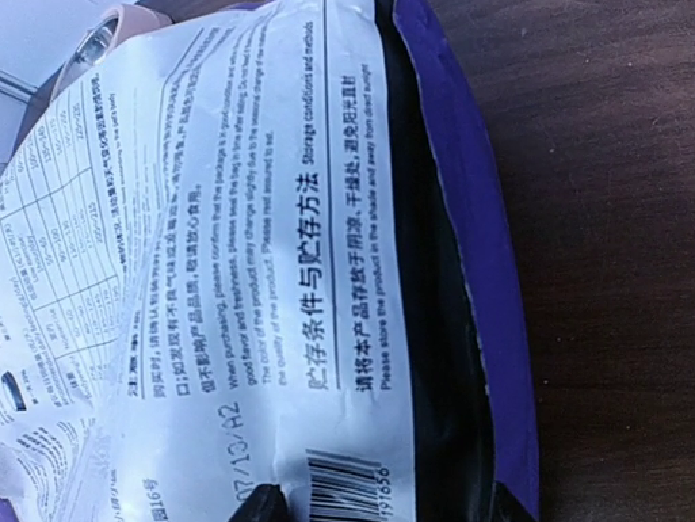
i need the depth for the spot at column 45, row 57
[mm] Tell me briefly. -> Measured from the camera, the spot at column 45, row 57 is 594 millimeters away.
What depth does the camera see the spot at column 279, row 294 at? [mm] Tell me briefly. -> The range from the camera to the spot at column 279, row 294 is 87 millimeters.
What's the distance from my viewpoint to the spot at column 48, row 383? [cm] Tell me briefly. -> From the lens, the spot at column 48, row 383 is about 16.1 centimeters away.
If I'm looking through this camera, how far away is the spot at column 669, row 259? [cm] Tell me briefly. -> Measured from the camera, the spot at column 669, row 259 is 14.0 centimeters away.
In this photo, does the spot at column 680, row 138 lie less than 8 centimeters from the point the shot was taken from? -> No
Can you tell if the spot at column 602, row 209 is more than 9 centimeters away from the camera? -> Yes
